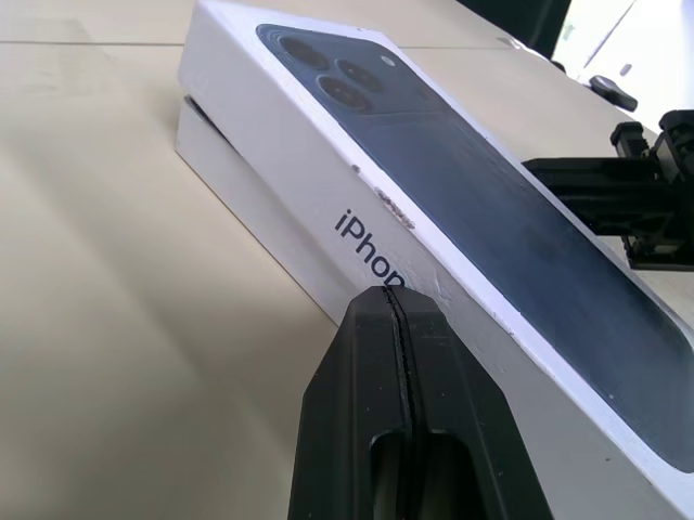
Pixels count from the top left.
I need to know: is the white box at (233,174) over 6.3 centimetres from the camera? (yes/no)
yes
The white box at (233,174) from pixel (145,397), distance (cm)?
Somewhere around 7.3 centimetres.
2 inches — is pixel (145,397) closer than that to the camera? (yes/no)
no
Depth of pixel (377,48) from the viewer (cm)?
Estimated at 17.2 centimetres.
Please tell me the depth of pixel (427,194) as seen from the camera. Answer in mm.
Roughly 107 millimetres from the viewpoint.
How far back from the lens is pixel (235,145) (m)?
The camera is 0.125 metres from pixel (235,145).
